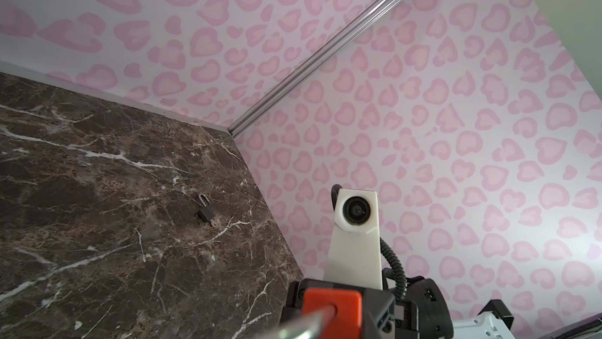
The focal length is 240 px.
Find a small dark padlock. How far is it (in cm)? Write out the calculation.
Position in the image: (207, 214)
Endpoints: (198, 195), (211, 225)
Size in pixels = √((211 − 198)² + (225 − 195)²) = 33 px
Actual size ≈ 6.9 cm
Depth = focal length × actual size / size in pixels = 240 × 6.9 / 33 = 50.2 cm
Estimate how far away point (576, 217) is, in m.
0.637
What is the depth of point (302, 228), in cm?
83.2
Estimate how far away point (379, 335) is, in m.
0.078
